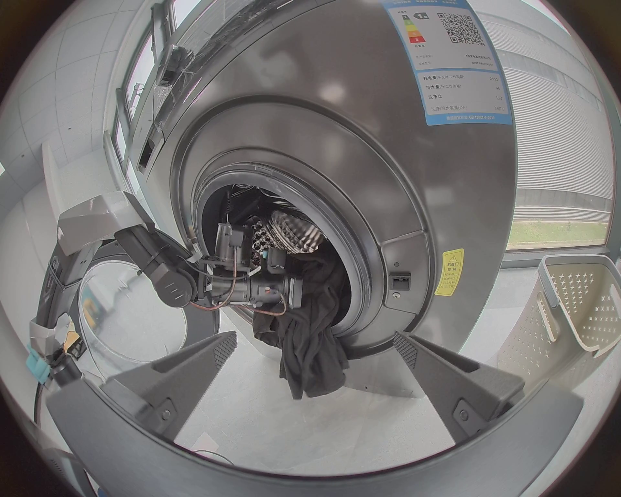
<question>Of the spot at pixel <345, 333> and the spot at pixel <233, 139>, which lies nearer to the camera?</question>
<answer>It's the spot at pixel <233, 139>.</answer>
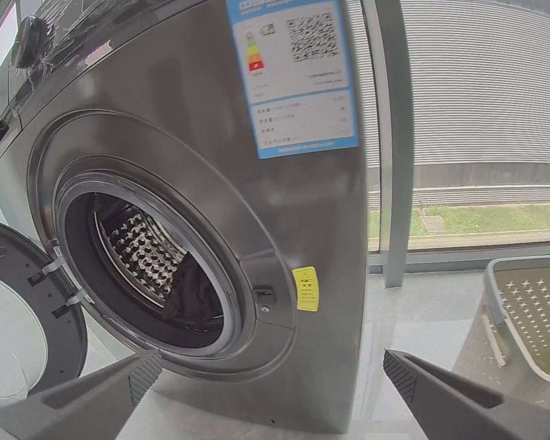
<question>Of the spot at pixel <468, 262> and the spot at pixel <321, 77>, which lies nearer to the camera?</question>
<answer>It's the spot at pixel <321, 77>.</answer>
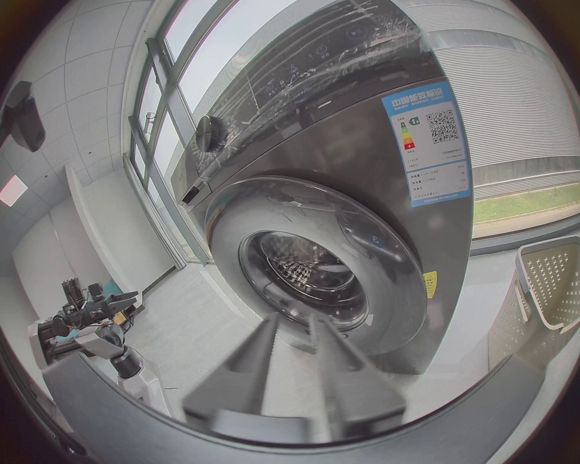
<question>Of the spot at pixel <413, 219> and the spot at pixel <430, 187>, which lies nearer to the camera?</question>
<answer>It's the spot at pixel <430, 187>.</answer>
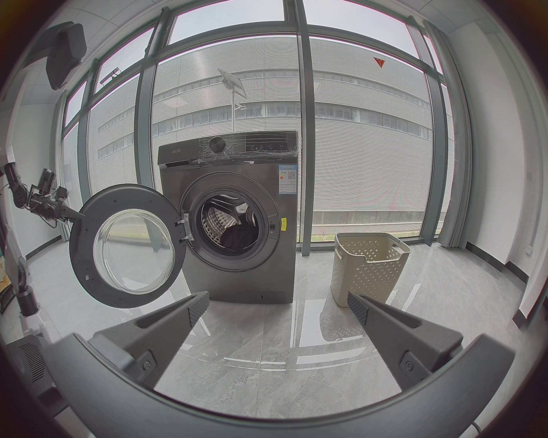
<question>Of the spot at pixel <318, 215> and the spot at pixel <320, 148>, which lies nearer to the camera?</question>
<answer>It's the spot at pixel <320, 148>.</answer>
